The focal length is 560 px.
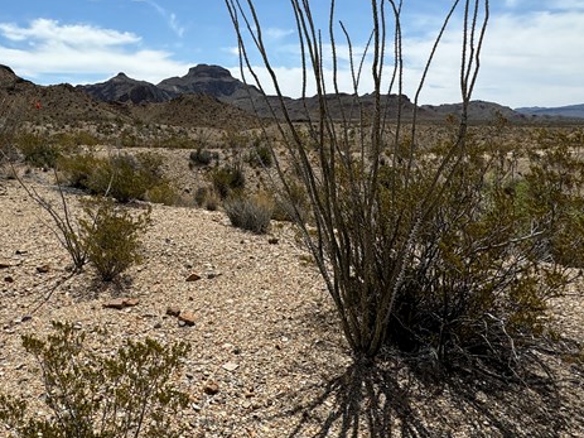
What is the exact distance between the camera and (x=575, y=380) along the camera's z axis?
3.82 m

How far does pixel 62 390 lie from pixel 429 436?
1.90 meters

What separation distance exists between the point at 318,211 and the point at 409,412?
1220mm

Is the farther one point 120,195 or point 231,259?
point 120,195

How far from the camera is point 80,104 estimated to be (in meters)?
44.4

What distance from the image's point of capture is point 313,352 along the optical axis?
3.86 meters

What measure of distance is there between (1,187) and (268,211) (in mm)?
4535

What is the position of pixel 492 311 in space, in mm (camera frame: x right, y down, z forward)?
(1243, 569, 3960)

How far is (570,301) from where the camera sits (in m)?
5.00

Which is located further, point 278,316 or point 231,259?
point 231,259

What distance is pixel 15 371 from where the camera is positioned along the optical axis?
3.36m

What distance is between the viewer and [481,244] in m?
3.88

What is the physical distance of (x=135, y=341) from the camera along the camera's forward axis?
3742mm

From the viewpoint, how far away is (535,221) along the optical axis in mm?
4335

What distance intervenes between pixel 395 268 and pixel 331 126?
38.7 inches

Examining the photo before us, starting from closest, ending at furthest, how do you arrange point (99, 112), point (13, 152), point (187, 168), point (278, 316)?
point (278, 316) < point (13, 152) < point (187, 168) < point (99, 112)

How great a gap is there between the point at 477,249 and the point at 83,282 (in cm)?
318

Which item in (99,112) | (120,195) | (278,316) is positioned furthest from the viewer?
(99,112)

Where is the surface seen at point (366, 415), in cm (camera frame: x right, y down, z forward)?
(37, 106, 329)

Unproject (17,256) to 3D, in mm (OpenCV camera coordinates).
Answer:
(-2758, 381, 5291)

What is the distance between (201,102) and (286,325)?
48291 mm

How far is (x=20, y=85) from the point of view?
46.1 meters

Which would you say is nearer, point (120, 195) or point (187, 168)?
point (120, 195)
